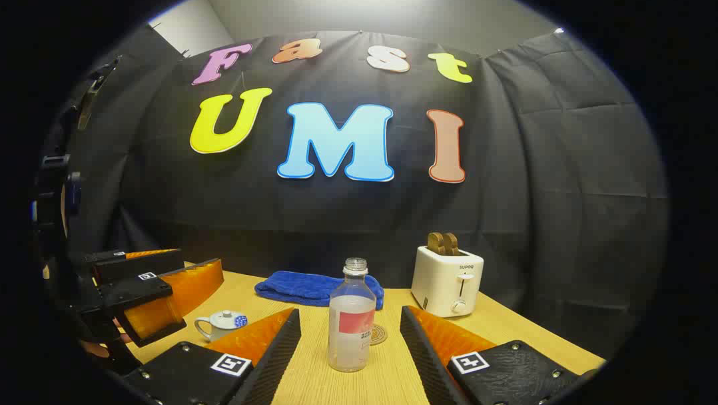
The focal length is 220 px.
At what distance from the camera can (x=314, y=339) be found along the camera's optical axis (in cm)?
28.8

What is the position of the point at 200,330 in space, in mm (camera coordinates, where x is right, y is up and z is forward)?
(-243, -216, 195)

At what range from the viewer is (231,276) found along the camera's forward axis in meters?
0.542

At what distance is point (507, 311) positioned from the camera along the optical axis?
0.366 m

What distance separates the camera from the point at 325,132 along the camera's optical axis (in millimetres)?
637

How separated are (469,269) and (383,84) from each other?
0.761 meters

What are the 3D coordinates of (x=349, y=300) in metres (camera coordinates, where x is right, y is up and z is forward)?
(-0.010, -0.125, 0.216)

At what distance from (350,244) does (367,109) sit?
0.512 m

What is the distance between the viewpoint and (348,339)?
20.4 cm

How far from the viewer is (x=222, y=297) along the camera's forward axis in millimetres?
383

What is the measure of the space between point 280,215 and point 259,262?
187 mm

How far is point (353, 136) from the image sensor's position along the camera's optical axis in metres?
0.646

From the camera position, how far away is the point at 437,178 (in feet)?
2.161

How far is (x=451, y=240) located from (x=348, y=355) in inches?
14.72

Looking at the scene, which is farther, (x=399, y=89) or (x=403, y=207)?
(x=399, y=89)

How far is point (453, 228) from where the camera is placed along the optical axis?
0.638 m

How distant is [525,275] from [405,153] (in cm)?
74.7

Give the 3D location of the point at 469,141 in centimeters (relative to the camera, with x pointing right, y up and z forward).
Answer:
(41.8, 27.0, 69.1)

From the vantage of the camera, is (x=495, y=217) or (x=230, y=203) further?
(x=495, y=217)

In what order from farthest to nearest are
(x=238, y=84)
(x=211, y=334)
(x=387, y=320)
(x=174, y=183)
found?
1. (x=238, y=84)
2. (x=174, y=183)
3. (x=387, y=320)
4. (x=211, y=334)

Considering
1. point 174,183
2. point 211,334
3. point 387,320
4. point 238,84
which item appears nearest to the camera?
point 211,334

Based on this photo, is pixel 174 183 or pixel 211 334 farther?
pixel 174 183

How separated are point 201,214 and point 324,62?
824 millimetres
